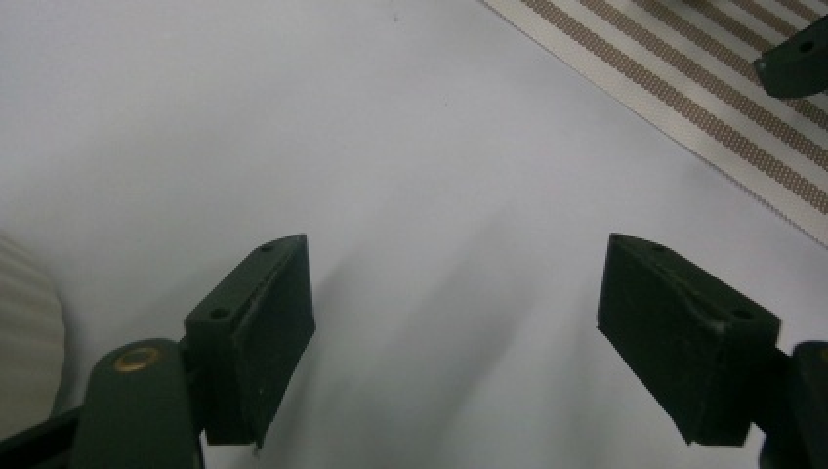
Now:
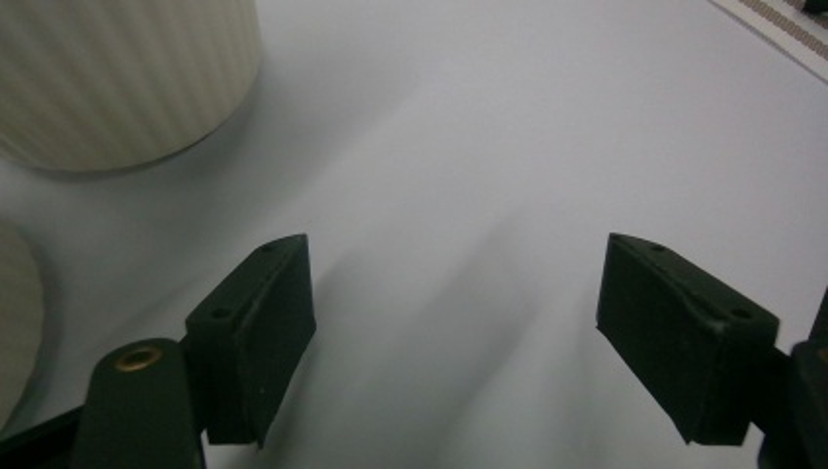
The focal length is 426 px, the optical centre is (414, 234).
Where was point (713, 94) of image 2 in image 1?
hidden
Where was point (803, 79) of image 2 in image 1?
[812, 251]
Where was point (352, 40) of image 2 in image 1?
hidden
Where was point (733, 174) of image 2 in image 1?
hidden
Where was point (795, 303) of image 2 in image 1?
out of view
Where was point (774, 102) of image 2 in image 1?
[780, 294]
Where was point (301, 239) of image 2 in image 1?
on the gripper
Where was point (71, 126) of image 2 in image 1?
out of view
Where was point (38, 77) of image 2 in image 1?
out of view
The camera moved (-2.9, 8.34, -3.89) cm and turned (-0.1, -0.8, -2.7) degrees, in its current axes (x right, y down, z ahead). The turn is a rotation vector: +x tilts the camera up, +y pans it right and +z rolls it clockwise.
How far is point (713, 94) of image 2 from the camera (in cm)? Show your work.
Match in image 1: hidden, so can't triangulate
Depth by eye ≈ 17.7 cm
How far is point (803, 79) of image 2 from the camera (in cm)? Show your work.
Match in image 1: (812, 251)
Lens distortion: small
With the camera's turn undone = (812, 251) rotated by (0.1, 0.8, 2.7) degrees = (822, 270)
Parallax in y = 270 - 79 = 191 px
Pixels from centre = 270 - 234 = 36 px
Depth = (focal length · move down - pixels from centre · move ahead) / parallax = (426 · 8.34 - 36 · (-3.89)) / 191 = (3552.84 - (-140.04)) / 191 = 3692.88 / 191 = 19.3 cm
